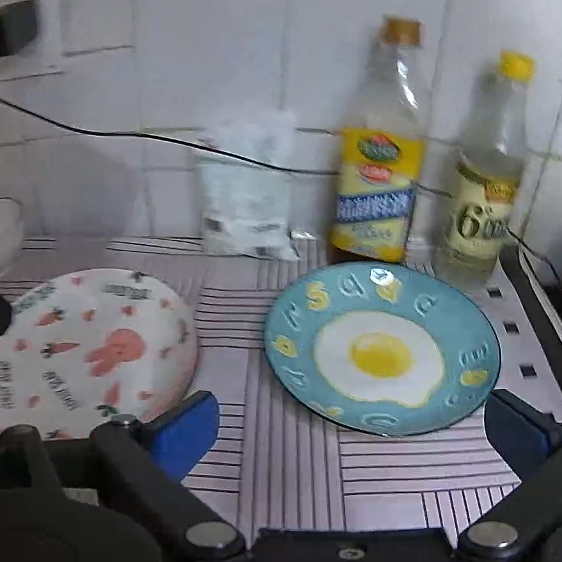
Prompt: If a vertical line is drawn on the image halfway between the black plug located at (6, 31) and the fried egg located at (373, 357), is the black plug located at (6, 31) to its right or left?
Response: left

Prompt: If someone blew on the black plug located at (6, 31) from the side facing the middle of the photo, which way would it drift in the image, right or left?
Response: left

